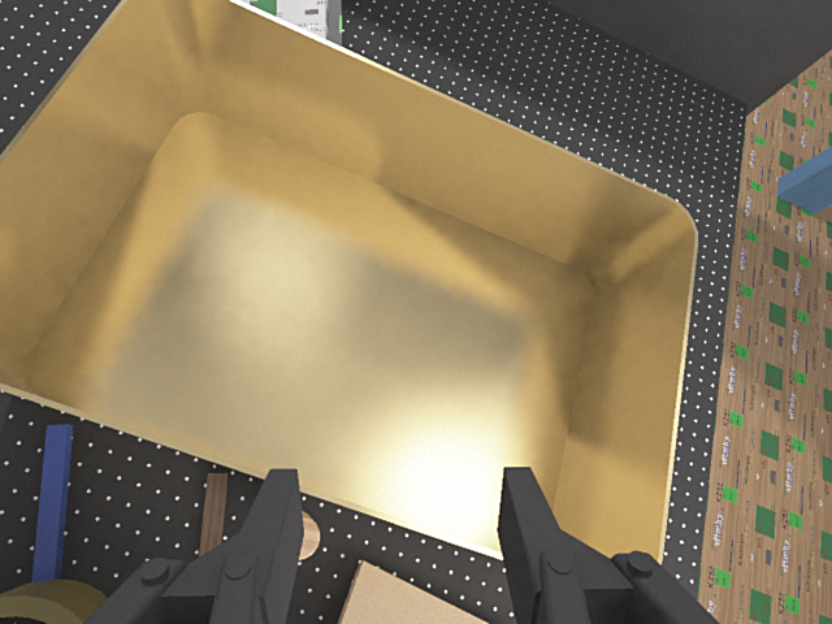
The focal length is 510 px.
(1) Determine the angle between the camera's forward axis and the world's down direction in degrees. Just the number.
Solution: 23
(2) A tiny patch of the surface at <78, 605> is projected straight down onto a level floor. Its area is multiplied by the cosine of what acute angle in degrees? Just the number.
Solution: 90
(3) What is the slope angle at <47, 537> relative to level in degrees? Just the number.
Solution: 0
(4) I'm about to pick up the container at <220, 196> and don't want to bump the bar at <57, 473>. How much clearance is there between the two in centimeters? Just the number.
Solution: 0.7
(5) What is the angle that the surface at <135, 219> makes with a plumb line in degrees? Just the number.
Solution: 90
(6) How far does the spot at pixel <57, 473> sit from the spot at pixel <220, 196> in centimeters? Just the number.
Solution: 21.4
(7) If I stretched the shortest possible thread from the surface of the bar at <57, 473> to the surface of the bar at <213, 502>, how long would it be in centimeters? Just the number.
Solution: 7.5
